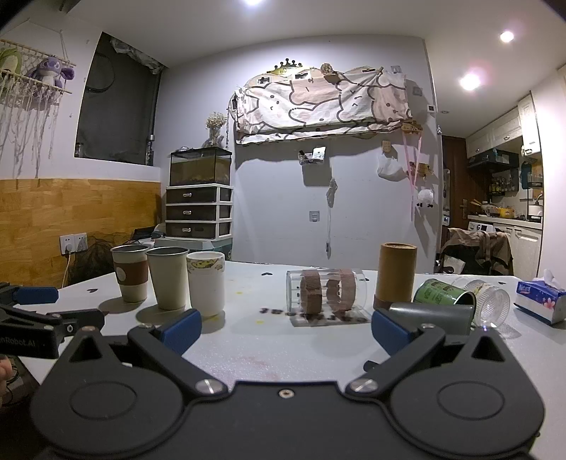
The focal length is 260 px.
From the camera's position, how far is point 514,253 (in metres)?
1.724

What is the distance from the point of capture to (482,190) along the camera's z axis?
2.870 meters

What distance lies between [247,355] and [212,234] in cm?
108.2

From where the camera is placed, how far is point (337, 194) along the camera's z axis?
1.358m

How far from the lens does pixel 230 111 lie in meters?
1.429

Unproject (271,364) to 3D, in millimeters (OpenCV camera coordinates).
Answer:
(-21, 145, 299)

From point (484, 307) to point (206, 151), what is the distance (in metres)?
1.381

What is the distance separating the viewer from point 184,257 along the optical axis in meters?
0.446

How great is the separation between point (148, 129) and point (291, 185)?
1132 mm

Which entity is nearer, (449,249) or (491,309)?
(491,309)

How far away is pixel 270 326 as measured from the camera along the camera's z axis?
407 mm

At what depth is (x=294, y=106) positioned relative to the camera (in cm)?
131.0

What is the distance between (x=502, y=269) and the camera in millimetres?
1088

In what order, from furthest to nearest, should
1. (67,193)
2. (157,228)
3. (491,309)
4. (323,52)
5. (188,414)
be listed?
(157,228), (323,52), (67,193), (491,309), (188,414)

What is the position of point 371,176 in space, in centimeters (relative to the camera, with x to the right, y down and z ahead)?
(42.9, -36.2, 129.6)

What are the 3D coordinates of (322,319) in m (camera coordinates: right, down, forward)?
(0.057, 0.126, 0.436)

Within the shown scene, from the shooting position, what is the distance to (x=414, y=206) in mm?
1245

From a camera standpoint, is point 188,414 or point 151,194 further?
point 151,194

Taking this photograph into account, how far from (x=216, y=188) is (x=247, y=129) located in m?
0.397

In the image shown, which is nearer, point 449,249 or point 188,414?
point 188,414

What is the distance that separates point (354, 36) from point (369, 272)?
1.411 metres

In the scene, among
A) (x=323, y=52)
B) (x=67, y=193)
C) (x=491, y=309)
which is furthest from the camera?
(x=323, y=52)

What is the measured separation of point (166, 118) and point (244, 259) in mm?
1149
